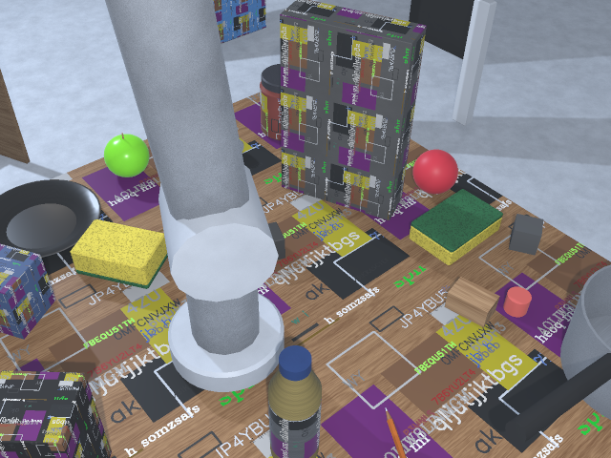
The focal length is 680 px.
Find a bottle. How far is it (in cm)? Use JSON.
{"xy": [294, 405], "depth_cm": 62.7}
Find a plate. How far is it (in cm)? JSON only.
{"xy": [47, 216], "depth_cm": 97.7}
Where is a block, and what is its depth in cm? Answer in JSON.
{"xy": [472, 301], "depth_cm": 83.7}
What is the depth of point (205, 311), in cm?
71.7
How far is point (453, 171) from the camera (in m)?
0.994
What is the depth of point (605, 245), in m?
1.864
